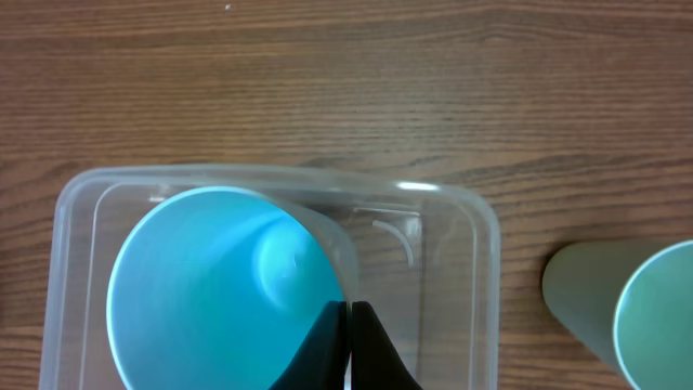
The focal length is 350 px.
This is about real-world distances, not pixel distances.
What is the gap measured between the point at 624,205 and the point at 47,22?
0.427 metres

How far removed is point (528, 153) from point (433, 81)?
8.0 centimetres

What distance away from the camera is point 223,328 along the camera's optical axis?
14.5cm

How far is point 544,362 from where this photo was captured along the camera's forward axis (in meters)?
0.231

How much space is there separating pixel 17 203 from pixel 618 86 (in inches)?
16.90

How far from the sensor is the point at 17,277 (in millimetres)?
250

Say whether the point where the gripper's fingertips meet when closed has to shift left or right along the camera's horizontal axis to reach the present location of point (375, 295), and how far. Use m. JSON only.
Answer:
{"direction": "right", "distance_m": 0.022}

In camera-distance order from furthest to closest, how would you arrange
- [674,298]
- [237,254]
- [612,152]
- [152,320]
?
[612,152] > [674,298] > [237,254] > [152,320]

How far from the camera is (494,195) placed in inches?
9.29

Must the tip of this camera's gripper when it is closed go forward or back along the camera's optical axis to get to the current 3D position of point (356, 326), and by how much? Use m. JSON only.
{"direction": "back", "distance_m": 0.018}

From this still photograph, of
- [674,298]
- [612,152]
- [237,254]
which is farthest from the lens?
[612,152]

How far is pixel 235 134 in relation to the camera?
246 millimetres

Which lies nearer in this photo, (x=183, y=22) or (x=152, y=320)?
(x=152, y=320)

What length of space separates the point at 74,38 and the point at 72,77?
0.029 metres

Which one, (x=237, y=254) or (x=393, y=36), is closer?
(x=237, y=254)

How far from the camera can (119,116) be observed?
9.88 inches

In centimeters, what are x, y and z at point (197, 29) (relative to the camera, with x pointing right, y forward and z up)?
(-10.5, 25.0, 11.8)

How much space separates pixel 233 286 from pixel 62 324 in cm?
17.8

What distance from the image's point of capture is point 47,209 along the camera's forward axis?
251 millimetres

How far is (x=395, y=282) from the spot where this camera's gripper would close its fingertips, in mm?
149

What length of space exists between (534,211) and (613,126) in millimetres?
78

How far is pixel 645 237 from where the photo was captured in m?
0.230

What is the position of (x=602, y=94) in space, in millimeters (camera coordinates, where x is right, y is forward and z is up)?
(175, 235, 67)

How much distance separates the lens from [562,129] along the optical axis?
0.771 ft

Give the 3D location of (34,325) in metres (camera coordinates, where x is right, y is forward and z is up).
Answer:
(-0.221, 0.248, -0.094)

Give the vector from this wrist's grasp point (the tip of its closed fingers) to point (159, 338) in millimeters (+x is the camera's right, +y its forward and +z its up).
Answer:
(-62, 23, -14)
